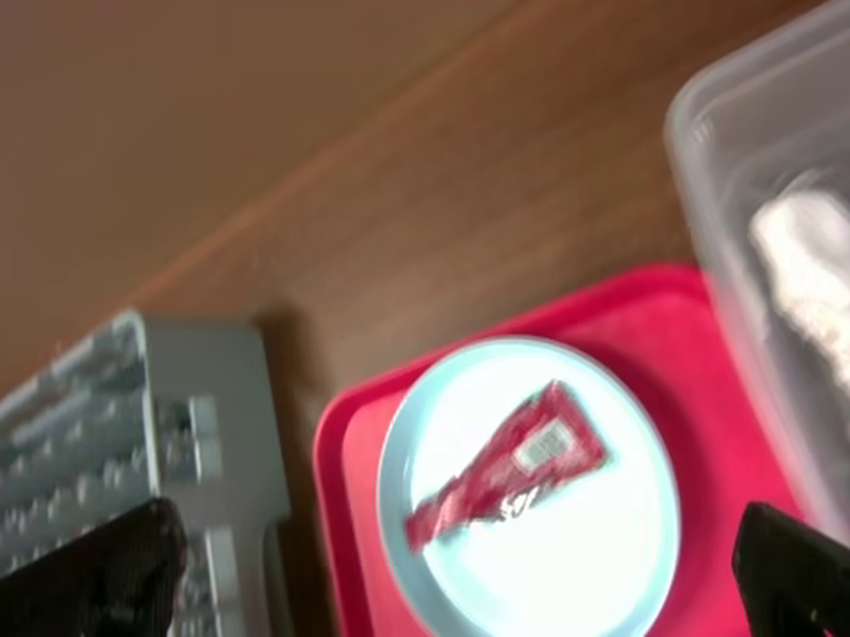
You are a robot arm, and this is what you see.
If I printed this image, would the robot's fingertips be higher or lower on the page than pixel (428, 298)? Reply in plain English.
In the image, the robot's fingertips appear lower than pixel (428, 298).
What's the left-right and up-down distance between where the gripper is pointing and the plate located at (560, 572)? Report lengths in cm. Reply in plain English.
5.5 cm to the right and 18.7 cm down in the gripper frame.
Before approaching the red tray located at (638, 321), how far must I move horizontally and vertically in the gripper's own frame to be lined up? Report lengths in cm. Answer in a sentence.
The alignment correction needed for the red tray located at (638, 321) in the end effector's frame is 9.6 cm to the right and 6.1 cm down.
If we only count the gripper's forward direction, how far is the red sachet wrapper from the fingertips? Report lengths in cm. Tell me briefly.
18.9 cm more.
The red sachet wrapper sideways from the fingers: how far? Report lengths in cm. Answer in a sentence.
I'd say 4.6 cm to the right.
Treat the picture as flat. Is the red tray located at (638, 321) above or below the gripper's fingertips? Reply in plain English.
In the picture, the red tray located at (638, 321) is above the gripper's fingertips.
